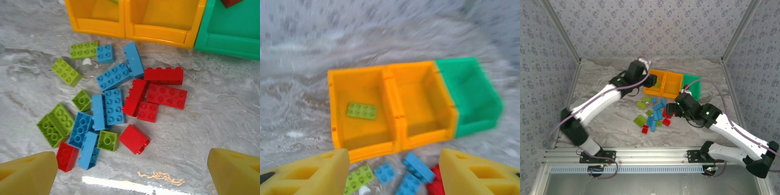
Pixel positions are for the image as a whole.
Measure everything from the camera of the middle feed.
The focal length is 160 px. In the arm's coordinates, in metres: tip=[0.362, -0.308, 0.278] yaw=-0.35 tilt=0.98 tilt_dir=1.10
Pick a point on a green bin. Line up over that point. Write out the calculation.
Green bin: at (471, 128)
Where the gripper would land: (371, 180)
Gap right in the image ~ 0.212 m
Gap up in the image ~ 0.104 m
Image right, in the arm's axes = (cos(yaw), sin(yaw)) = (cos(-0.35), sin(-0.35)) = (0.939, -0.343)
Image up, in the arm's axes = (-sin(yaw), cos(yaw)) = (0.343, 0.939)
Move = gap right * image right + gap up * image up = 0.212 * (0.939, -0.343) + 0.104 * (0.343, 0.939) = (0.235, 0.025) m
New position = tip + move = (0.362, -0.308) + (0.235, 0.025) = (0.597, -0.283) m
Distance to move = sqrt(0.235**2 + 0.025**2) = 0.236 m
Already lined up (within 0.02 m)? 0.236 >= 0.02, so no
